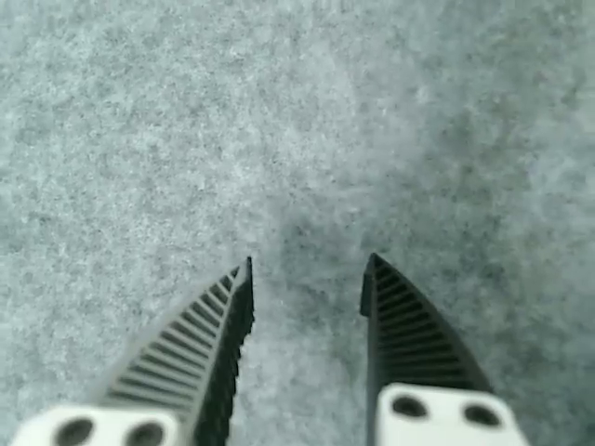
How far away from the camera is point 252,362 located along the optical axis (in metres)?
0.13

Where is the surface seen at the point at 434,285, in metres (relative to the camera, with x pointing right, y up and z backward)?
(0.042, -0.020, -0.123)

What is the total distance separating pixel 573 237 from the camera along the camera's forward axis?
4.65 inches

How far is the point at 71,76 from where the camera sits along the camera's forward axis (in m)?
0.15

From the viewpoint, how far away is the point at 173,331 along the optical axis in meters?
0.10

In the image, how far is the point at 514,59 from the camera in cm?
12.4

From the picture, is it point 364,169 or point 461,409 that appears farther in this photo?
point 364,169

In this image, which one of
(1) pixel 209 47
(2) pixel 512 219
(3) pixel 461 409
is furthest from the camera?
(1) pixel 209 47

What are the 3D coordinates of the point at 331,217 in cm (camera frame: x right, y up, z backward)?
(1.3, 0.0, -12.9)

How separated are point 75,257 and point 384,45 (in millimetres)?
121

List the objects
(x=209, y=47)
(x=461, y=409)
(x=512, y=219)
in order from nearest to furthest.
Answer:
(x=461, y=409), (x=512, y=219), (x=209, y=47)

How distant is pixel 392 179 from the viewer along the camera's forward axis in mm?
127

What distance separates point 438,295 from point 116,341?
101 mm

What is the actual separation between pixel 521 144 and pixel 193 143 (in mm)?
99

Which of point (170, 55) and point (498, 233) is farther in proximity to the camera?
point (170, 55)

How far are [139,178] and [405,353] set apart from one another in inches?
3.91

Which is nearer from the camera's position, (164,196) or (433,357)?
(433,357)

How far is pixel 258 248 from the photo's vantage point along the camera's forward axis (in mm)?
132

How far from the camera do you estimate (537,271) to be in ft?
0.39

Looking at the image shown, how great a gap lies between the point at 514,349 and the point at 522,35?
91 mm

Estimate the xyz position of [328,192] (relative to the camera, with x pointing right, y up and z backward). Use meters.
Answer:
(0.012, 0.008, -0.130)

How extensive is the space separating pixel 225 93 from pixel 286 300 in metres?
0.07

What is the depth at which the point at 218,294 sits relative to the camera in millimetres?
110
